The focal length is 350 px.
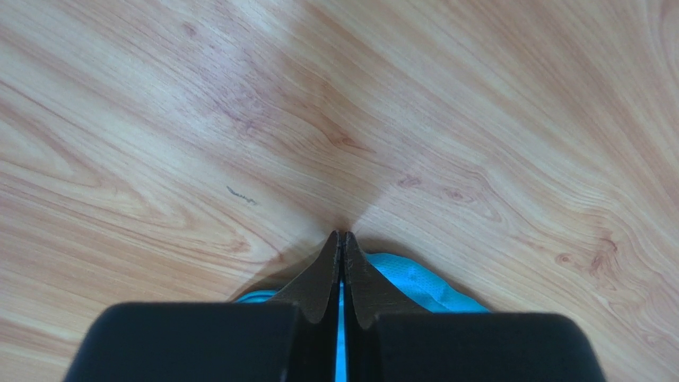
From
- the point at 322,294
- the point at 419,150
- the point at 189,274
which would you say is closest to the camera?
the point at 322,294

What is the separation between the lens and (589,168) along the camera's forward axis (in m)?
0.14

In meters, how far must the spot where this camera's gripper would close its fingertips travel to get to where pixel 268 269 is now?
0.04

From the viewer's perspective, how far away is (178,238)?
14.6 cm

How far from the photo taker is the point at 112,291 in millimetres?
161

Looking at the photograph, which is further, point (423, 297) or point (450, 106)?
point (423, 297)

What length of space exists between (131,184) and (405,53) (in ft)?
0.36

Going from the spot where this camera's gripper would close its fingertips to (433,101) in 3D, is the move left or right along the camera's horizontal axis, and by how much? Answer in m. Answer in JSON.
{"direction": "right", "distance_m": 0.032}

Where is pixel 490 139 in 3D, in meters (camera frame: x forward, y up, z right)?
(0.130, 0.021, 0.056)

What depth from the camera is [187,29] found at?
0.10 m

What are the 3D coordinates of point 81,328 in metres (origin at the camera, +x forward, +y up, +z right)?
(0.174, -0.068, -0.134)

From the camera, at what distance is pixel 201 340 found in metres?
0.03

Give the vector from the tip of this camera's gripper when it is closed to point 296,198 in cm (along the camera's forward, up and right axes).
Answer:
(-1.0, 1.7, -1.8)

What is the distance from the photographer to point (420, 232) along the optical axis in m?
0.15

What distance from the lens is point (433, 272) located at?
16.9 cm

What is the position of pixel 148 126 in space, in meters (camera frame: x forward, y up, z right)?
(0.118, 0.023, -0.068)

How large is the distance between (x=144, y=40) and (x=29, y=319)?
0.16 m

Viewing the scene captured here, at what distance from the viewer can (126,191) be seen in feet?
0.43

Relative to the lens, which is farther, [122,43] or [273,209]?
[273,209]

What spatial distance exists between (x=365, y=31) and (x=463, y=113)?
4.6 cm

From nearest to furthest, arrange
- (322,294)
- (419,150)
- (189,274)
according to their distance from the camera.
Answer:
(322,294) < (419,150) < (189,274)

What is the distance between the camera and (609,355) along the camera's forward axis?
22.6 centimetres

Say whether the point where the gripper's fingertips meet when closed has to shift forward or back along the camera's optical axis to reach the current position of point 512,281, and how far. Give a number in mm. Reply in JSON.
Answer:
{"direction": "forward", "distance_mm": 28}

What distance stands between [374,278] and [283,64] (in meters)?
0.07

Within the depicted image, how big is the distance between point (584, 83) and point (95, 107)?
16.8cm

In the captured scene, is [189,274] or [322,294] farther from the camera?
[189,274]
